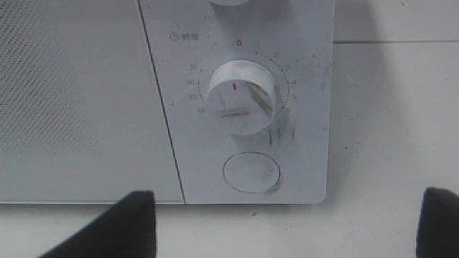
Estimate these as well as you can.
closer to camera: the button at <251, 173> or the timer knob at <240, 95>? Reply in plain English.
Closer: the timer knob
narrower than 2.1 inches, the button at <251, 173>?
yes
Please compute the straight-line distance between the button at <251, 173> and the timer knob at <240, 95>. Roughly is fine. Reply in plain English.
About 3 inches apart.
